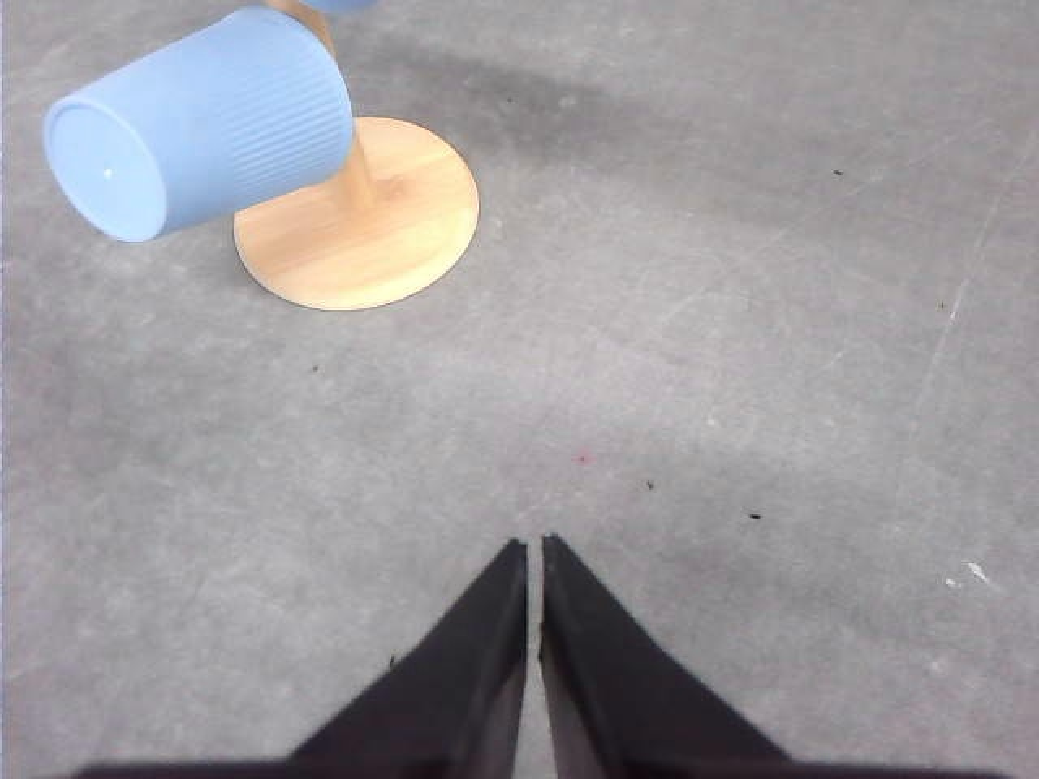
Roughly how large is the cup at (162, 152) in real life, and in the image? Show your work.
Real size ~ 12.3 cm
Edges: (69, 199), (337, 67)
Size in the image = sqrt((337 - 69)**2 + (199 - 67)**2) = 299 px
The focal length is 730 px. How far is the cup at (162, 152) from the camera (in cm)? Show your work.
Depth = focal length * real size / size in the image = 730 * 12.3 / 299 = 30.0 cm
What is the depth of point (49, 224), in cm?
46.6
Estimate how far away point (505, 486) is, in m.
0.375
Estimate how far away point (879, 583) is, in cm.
34.8
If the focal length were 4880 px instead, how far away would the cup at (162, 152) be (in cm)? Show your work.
Depth = focal length * real size / size in the image = 4880 * 12.3 / 299 = 200.7 cm
